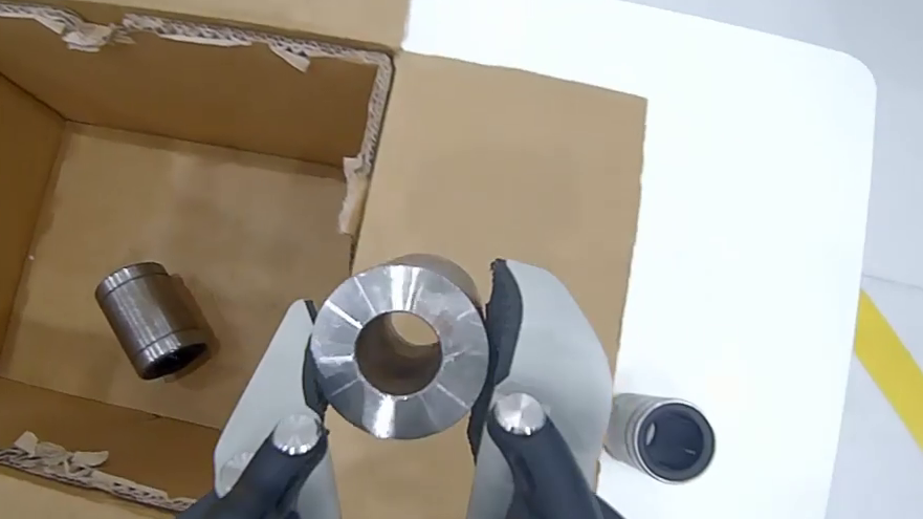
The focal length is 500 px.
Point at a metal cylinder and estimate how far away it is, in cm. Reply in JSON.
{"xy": [159, 331], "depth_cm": 33.6}
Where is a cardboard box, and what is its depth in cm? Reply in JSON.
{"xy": [136, 36], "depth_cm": 25.9}
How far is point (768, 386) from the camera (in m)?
0.365
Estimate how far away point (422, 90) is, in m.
0.236
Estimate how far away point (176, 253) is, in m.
0.391
